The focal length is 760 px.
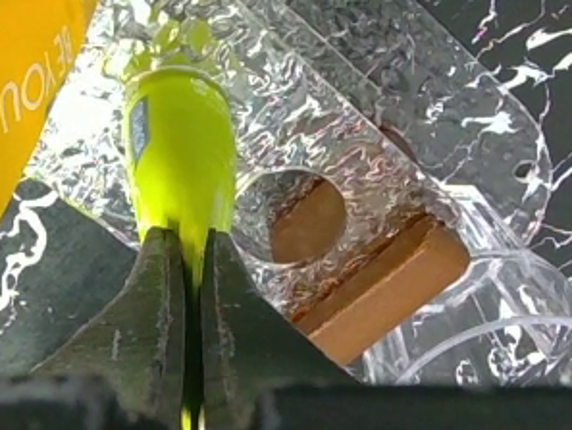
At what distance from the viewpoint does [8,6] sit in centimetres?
13.9

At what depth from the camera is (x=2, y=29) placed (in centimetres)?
13.2

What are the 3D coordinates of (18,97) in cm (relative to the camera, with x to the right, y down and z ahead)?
(-5.1, -2.2, 13.8)

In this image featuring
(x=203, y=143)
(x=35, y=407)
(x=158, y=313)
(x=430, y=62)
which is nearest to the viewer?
(x=35, y=407)

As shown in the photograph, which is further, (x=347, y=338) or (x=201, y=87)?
(x=347, y=338)

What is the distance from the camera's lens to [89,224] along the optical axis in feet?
0.991

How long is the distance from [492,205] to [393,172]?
11.3cm

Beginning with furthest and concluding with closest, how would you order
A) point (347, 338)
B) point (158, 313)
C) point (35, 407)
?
1. point (347, 338)
2. point (158, 313)
3. point (35, 407)

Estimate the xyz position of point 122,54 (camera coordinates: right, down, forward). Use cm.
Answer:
(-4.2, -4.1, 19.0)

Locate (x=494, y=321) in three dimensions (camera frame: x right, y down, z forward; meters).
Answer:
(0.060, 0.031, 0.231)

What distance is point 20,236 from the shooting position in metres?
0.301

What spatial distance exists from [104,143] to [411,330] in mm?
113

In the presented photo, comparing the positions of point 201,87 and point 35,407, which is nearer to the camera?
point 35,407

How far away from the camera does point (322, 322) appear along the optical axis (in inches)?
9.34

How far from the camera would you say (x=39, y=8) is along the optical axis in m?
0.151

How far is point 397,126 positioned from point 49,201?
0.459ft

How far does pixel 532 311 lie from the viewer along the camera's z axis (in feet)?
0.765

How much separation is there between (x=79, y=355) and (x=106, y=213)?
0.136m

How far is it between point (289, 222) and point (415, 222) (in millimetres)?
37

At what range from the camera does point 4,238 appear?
0.300 m

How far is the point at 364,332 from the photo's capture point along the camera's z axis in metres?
0.239

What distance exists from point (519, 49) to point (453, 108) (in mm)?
32
